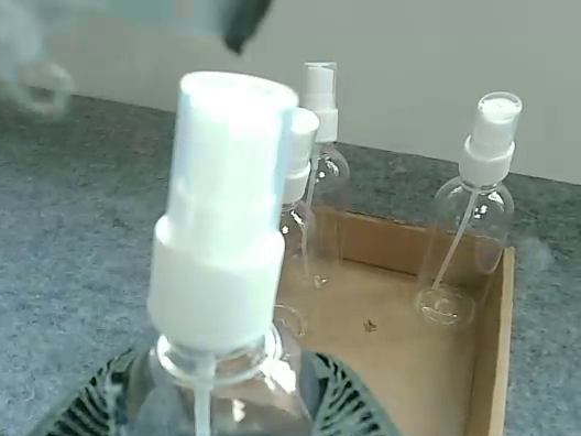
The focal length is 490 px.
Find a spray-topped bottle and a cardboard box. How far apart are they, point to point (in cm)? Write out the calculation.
Spray-topped bottle: pixel (328, 189), depth ≈ 29.4 cm
Cardboard box: pixel (435, 377), depth ≈ 28.3 cm
Difference in the image plane ≈ 12.3 cm
Depth difference = 29.4 - 28.3 = 1.1 cm
Distance = √(difference in the image plane² + depth difference²) = √(12.3² + 1.1²) = 12.3 cm
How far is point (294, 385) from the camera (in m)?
0.105
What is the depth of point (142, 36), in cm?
51.6
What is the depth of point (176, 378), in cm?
10.1
